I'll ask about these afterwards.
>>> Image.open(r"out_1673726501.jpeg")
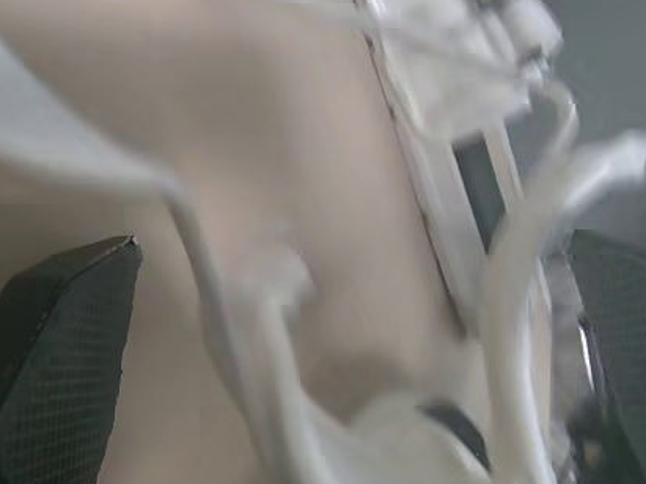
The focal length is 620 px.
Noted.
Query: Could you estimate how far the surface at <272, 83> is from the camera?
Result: around 16.6 cm
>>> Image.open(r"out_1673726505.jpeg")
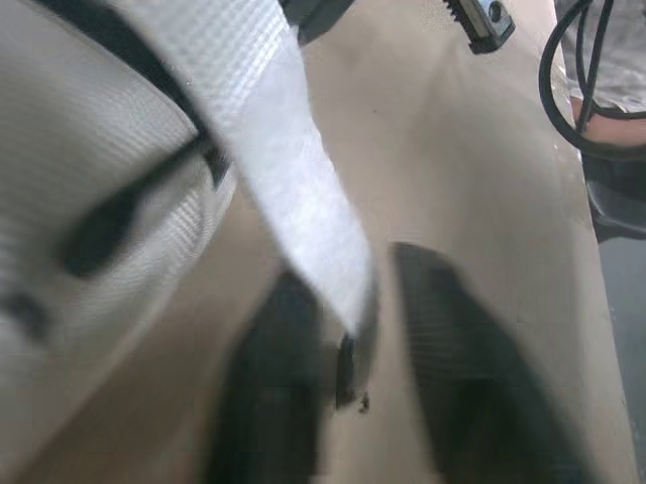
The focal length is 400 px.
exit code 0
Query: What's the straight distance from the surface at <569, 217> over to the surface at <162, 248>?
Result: around 22.6 cm
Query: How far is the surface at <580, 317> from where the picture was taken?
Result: around 17.8 cm
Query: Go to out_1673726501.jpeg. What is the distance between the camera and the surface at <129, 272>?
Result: around 8.7 cm
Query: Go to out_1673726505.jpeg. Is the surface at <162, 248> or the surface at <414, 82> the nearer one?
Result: the surface at <162, 248>
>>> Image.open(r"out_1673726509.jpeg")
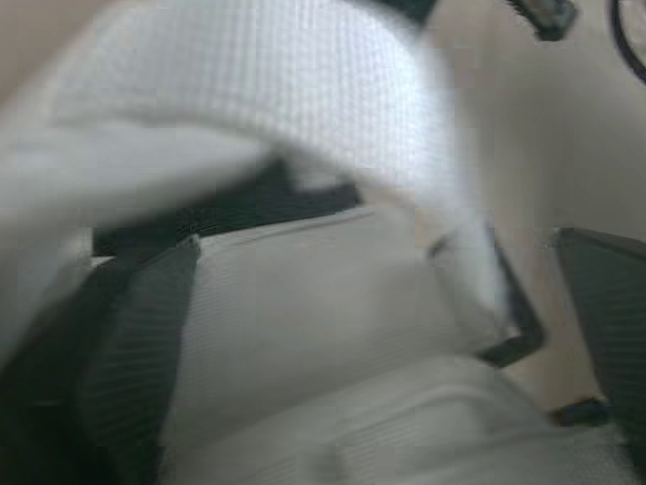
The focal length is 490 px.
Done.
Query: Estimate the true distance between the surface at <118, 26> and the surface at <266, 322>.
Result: around 5.7 cm
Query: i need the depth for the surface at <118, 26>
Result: around 7.1 cm
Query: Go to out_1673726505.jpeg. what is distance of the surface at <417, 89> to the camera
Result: around 20.9 cm
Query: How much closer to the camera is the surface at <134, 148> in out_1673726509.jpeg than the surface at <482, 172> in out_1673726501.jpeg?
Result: 22.0 cm
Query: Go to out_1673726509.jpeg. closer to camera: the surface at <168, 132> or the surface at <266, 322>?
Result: the surface at <168, 132>
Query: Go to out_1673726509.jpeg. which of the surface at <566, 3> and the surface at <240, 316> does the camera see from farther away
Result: the surface at <566, 3>
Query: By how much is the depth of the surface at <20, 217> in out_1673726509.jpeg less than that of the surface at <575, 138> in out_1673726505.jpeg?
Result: 8.6 cm
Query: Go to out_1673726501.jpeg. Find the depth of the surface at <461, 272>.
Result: around 30.0 cm
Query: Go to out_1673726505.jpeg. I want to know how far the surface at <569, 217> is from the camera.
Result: around 22.4 cm
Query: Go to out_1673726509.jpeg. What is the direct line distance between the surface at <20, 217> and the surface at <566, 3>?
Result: around 16.7 cm
